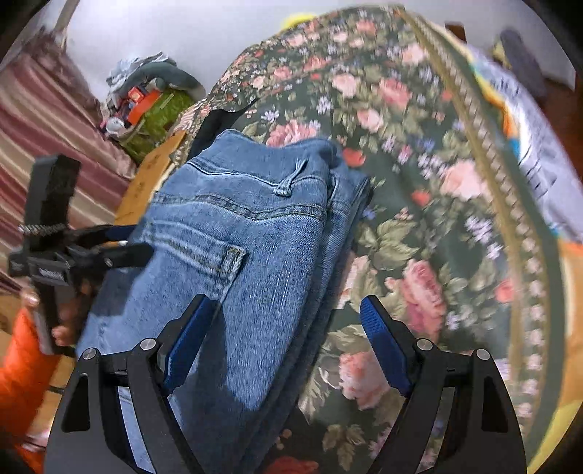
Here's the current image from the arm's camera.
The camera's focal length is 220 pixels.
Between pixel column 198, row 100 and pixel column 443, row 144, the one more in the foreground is pixel column 443, row 144.
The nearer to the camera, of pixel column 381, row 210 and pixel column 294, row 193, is pixel column 294, row 193.
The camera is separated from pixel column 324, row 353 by 4.6in.
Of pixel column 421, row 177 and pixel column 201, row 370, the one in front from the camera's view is pixel column 201, row 370.
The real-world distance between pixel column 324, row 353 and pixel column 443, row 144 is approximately 10.1in.
